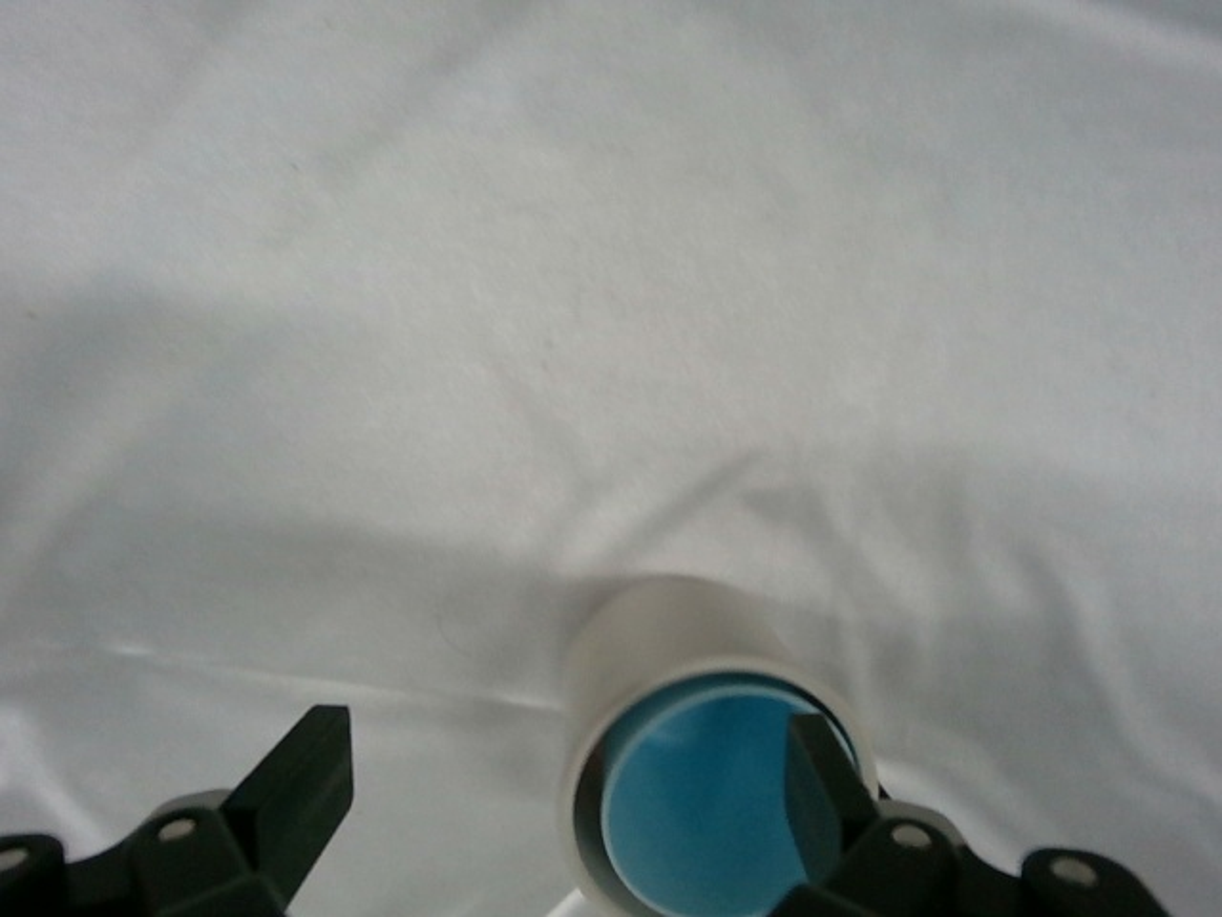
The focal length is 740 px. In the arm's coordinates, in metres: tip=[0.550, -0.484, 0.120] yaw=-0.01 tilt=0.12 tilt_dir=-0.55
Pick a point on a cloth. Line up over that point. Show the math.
Cloth: pixel (426, 323)
Going straight down, the gripper lands at: (557, 583)
Error right in the picture: about -0.043 m
Error up in the picture: about 0.099 m
Picture right, in the arm's axes = (cos(yaw), sin(yaw)) = (cos(-0.01), sin(-0.01)) = (1.000, -0.010)
Picture up, in the arm's axes = (-sin(yaw), cos(yaw)) = (0.010, 1.000)
Move = error right * picture right + error up * picture up = -0.043 * (1.000, -0.010) + 0.099 * (0.010, 1.000) = (-0.042, 0.099) m
Goal = tip + move = (0.550, -0.484) + (-0.042, 0.099) = (0.508, -0.385) m
Distance to move = sqrt((-0.042)^2 + 0.099^2) = 0.108 m
Lined up before moving (within 0.02 m)? 0.108 >= 0.02, so no
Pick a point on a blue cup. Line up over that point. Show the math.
Blue cup: pixel (697, 839)
Going straight down, the gripper lands at: (557, 583)
Error right in the picture: about 0.036 m
Error up in the picture: about -0.051 m
Picture right, in the arm's axes = (cos(yaw), sin(yaw)) = (cos(-0.01), sin(-0.01)) = (1.000, -0.010)
Picture up, in the arm's axes = (-sin(yaw), cos(yaw)) = (0.010, 1.000)
Move = error right * picture right + error up * picture up = 0.036 * (1.000, -0.010) + (-0.051) * (0.010, 1.000) = (0.035, -0.051) m
Goal = tip + move = (0.550, -0.484) + (0.035, -0.051) = (0.585, -0.535) m
Distance to move = sqrt(0.035^2 + (-0.051)^2) = 0.062 m
Lined up before moving (within 0.02 m)? 0.062 >= 0.02, so no
